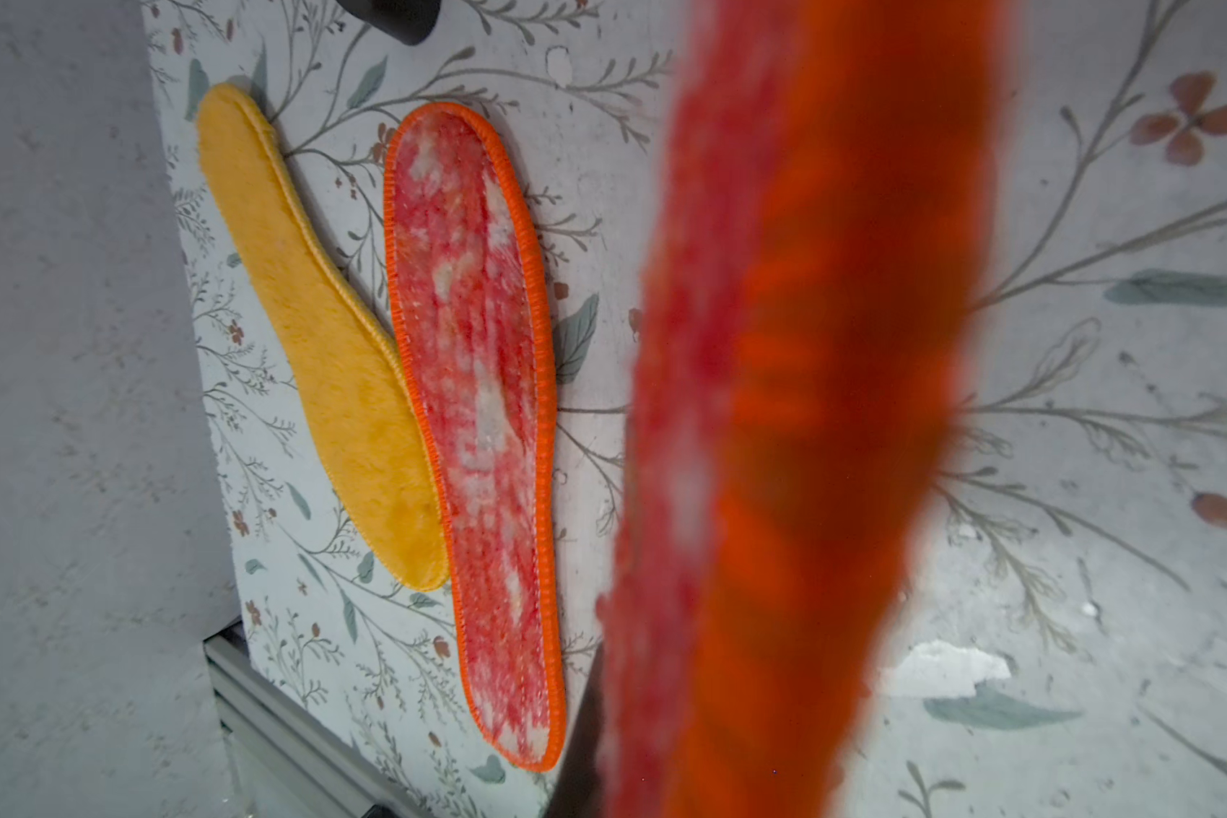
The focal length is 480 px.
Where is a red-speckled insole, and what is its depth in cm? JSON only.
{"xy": [459, 292], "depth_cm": 16.9}
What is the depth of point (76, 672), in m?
0.347
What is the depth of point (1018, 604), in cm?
11.0
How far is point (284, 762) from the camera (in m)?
0.368
